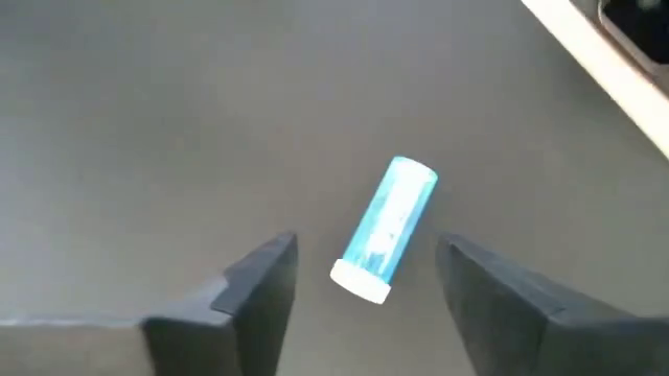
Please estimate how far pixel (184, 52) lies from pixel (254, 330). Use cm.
18.7 cm
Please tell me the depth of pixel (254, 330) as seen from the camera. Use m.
0.067 m
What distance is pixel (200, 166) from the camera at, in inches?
7.5 in
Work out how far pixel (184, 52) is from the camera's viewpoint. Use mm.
200 mm
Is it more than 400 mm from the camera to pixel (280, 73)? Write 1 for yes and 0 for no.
0
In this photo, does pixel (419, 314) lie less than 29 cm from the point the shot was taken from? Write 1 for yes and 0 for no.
1
